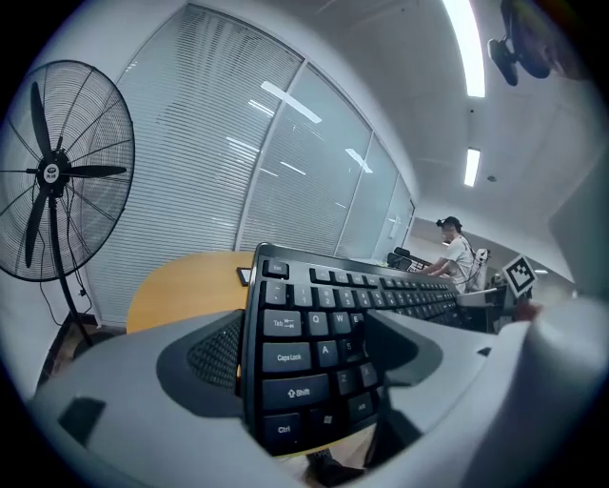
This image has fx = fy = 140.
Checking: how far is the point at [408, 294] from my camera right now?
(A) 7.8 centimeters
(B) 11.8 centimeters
(B)

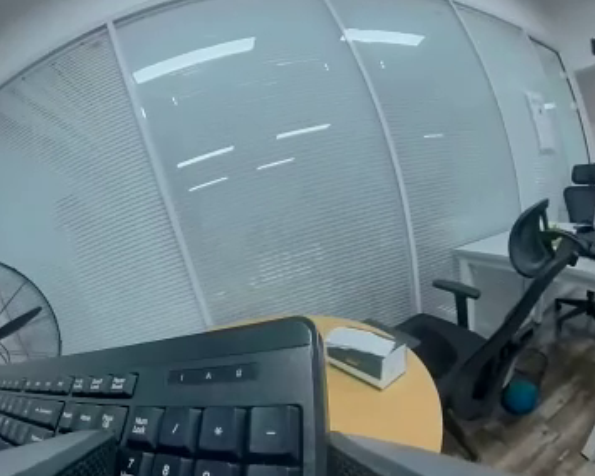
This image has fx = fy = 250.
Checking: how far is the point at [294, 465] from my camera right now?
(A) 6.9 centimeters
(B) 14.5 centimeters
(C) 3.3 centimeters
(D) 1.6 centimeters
(A)

